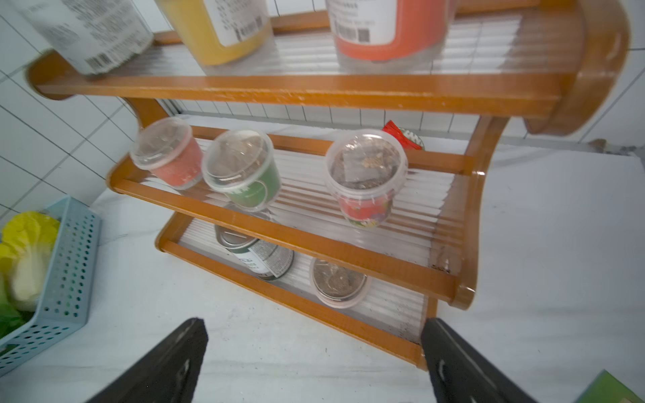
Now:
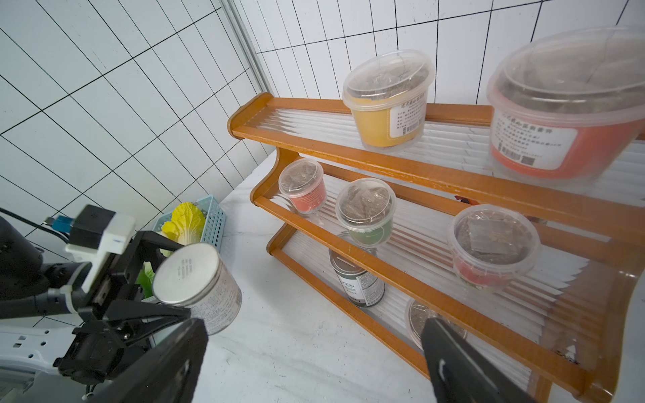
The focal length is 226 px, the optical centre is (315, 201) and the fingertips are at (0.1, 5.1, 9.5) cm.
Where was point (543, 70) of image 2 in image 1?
out of view
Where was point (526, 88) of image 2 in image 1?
out of view
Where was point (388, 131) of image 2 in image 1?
[215, 35]
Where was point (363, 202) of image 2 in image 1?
[235, 156]
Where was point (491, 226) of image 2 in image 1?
[364, 153]
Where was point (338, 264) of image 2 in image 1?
[228, 239]
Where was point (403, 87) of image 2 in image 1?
out of view
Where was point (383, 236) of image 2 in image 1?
[267, 194]
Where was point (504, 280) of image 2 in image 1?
[381, 206]
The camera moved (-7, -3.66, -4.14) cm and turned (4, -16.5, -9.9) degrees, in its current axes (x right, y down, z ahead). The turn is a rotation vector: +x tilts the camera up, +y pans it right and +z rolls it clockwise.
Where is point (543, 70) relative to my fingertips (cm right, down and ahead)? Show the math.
Same point in image 1: out of view, so can't triangulate
Depth by eye ≈ 13.0 cm
Right of the camera ≈ 13.2 cm
Down from the camera ≈ -7.1 cm
From the fingertips = (right, down, depth) - fingertips = (13.2, -7.1, 13.0) - (0.1, 5.1, 9.5) = (13.1, -12.2, 3.5) cm
Between the fingers? no
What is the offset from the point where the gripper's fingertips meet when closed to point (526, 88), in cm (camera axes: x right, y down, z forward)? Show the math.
Same point in image 1: out of view, so can't triangulate
Depth by eye ≈ 12.6 cm
Right of the camera ≈ 11.9 cm
Down from the camera ≈ -5.9 cm
From the fingertips = (right, down, depth) - fingertips = (11.9, -5.9, 12.6) - (0.1, 5.1, 9.5) = (11.8, -11.0, 3.1) cm
Between the fingers? no
